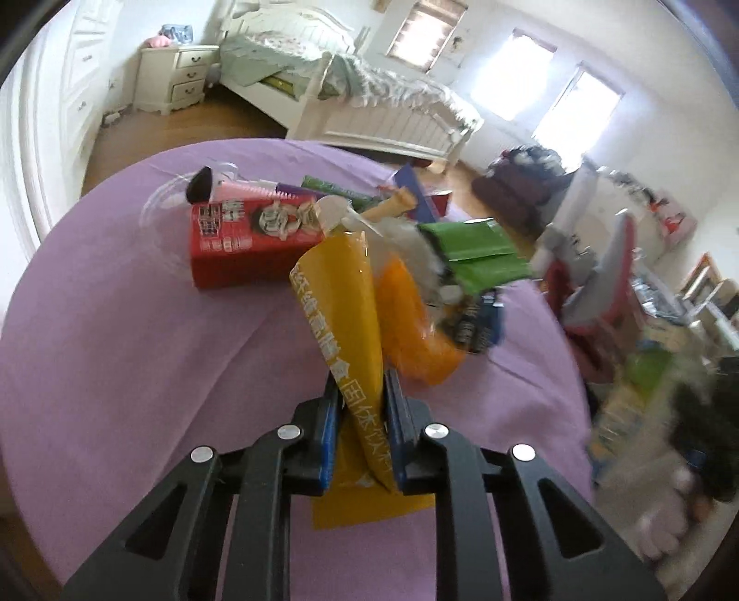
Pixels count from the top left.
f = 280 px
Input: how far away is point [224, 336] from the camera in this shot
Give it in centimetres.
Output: 15cm.
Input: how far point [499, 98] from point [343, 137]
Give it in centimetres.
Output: 270cm.
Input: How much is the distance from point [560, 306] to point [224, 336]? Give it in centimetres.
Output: 86cm.
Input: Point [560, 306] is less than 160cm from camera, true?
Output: Yes.
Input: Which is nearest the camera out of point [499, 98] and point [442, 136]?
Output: Point [442, 136].
